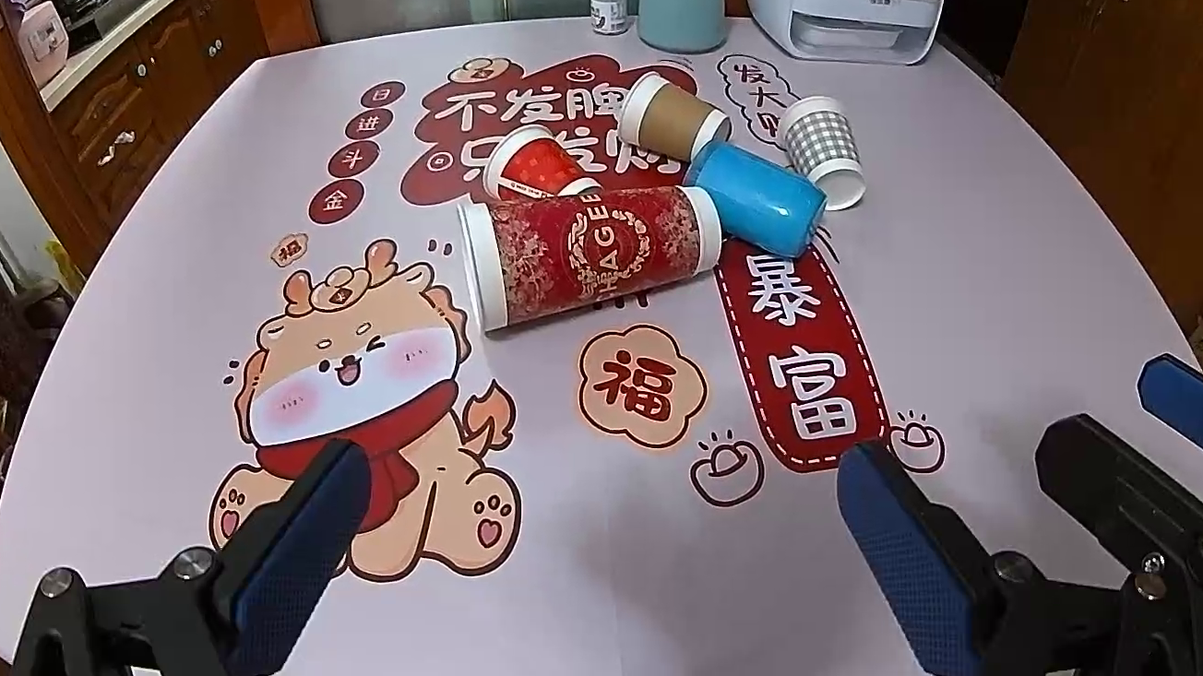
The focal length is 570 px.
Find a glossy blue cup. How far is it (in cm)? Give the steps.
Pixel: (768, 207)
Opposite edges: (688, 170), (816, 227)
Span in the image = sqrt((816 - 688)**2 + (227 - 170)**2) = 140 px
Real span ~ 10.7 cm
Depth = focal length * real span / span in the image = 570 * 10.7 / 140 = 43.6 cm
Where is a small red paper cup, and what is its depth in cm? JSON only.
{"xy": [528, 165], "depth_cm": 42.6}
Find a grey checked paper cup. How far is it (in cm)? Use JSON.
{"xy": [815, 132], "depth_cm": 46.2}
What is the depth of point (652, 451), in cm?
33.2
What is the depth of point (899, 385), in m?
0.356
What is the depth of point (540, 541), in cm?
29.4
